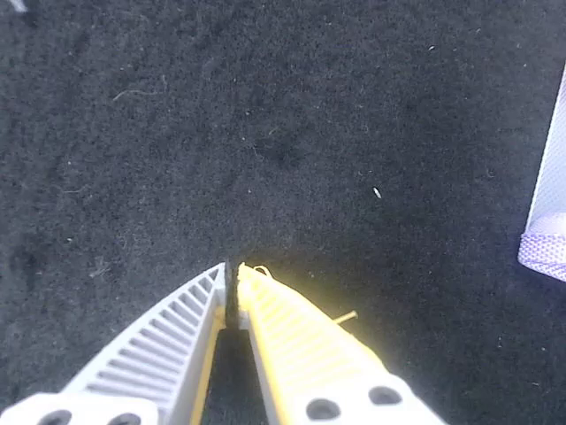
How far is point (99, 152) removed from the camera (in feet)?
0.44

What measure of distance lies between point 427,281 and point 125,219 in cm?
10.7

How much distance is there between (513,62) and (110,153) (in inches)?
5.89

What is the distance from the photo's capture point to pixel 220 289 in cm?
11.2

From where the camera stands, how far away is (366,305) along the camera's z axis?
0.14 m

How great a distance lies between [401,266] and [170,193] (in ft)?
0.28

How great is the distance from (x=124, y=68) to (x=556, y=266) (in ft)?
0.52

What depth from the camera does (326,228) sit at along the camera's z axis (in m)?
0.14

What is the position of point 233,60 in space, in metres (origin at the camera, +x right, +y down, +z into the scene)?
(-0.014, -0.051, 0.140)

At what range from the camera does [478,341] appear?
0.14 meters

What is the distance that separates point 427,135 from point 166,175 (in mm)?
94

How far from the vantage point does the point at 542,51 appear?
6.02 inches

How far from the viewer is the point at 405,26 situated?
0.15 meters

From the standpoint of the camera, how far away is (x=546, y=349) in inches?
5.74

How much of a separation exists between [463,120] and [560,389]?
0.10m

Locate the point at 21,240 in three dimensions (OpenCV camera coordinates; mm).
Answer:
(-81, 11, 130)

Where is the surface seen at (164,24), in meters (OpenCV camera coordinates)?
(-0.037, -0.063, 0.139)

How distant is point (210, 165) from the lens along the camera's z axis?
137mm
